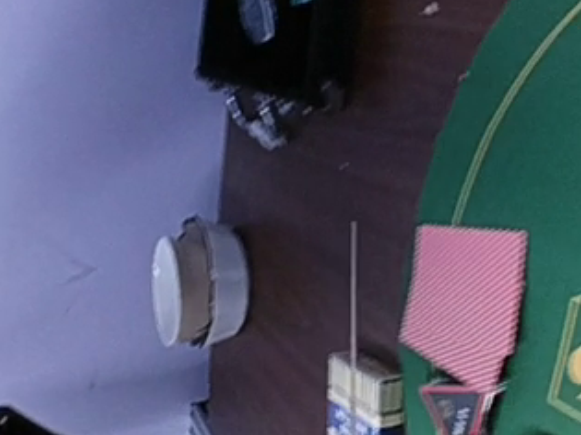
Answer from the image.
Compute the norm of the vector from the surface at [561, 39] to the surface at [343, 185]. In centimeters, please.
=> 22.6
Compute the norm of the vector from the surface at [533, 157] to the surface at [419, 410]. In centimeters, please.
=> 18.1
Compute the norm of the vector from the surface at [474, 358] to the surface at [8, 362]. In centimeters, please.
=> 63.7
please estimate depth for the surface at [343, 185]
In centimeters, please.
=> 46.8
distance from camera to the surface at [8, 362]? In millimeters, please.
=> 744
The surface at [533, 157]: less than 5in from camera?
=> No
